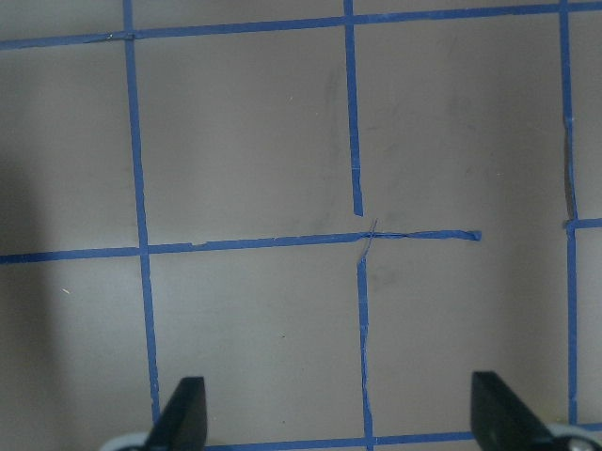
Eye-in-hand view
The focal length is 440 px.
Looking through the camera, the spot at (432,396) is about 0.503 metres away.
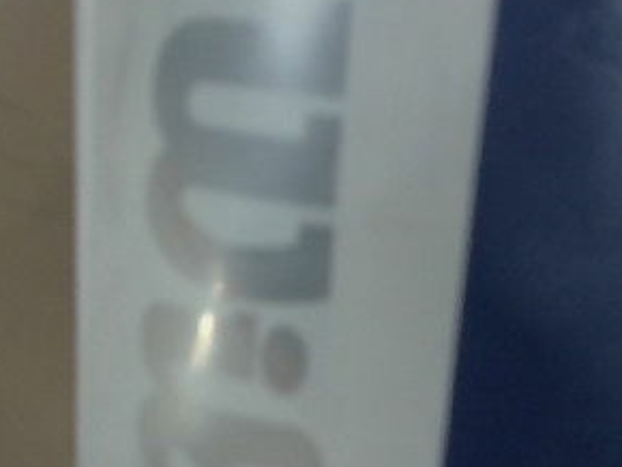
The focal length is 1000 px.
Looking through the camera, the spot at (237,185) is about 0.080 metres away.
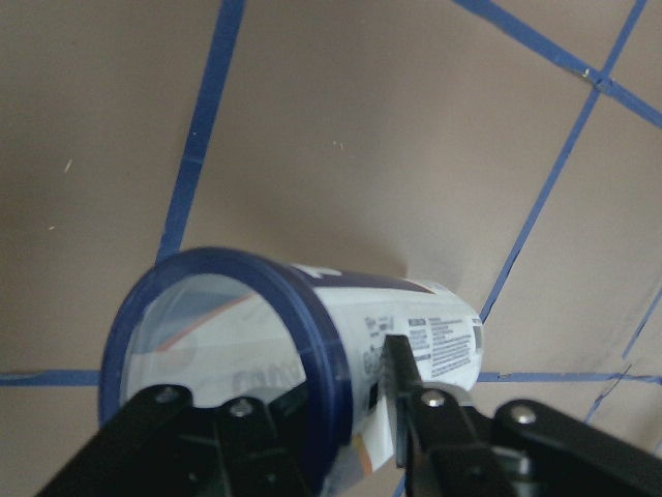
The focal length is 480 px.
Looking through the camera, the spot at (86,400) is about 0.251 metres away.
